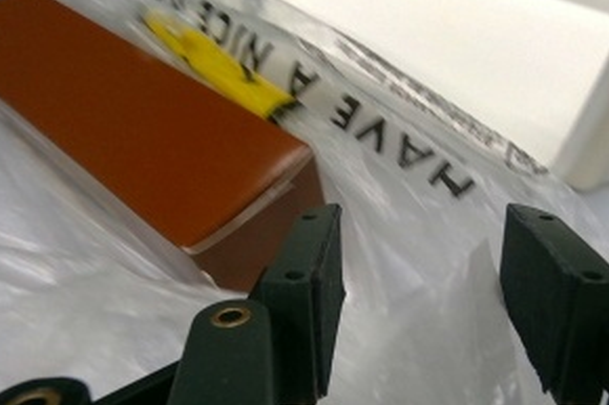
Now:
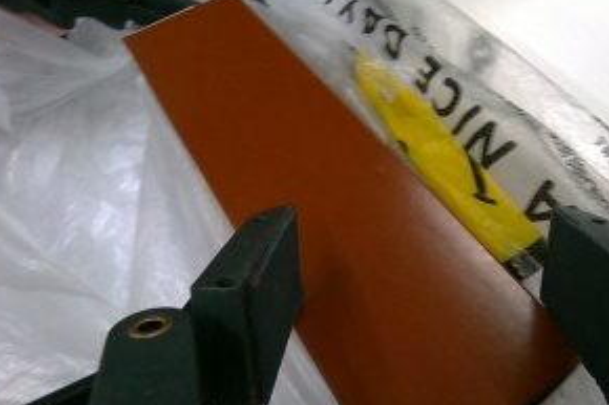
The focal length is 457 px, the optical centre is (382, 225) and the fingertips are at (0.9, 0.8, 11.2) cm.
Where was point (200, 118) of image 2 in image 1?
[10, 84]
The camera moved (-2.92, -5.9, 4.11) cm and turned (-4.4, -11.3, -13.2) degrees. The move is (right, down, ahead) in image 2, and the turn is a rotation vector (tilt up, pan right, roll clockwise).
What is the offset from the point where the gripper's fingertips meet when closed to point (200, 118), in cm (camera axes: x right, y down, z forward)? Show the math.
Match in image 1: (10, 84)
Lens distortion: small
Corrected for the turn = (10, 84) rotated by (4.4, 11.3, 13.2) degrees = (171, -1)
Shift in y = -1 - 118 = -119 px
Pixels from centre = -1 - 225 = -226 px
Depth = (focal length * move down - pixels from centre * move ahead) / shift = (457 * (-5.9) - (-226) * 4.11) / (-119) = (-2696.3 - (-928.86)) / (-119) = -1767.44 / (-119) = 14.9 cm
Right of the camera = (x - centre x) * depth / focal length = (200 - 382) * 14.9 / 457 = -5.9 cm
Down from the camera = (y - centre y) * depth / focal length = (118 - 225) * 14.9 / 457 = -3.5 cm
Offset = (right, down, depth) - fingertips = (-5.9, -3.5, 14.9) - (0.9, 0.8, 11.2) = (-6.8, -4.3, 3.7) cm
Between the fingers? no
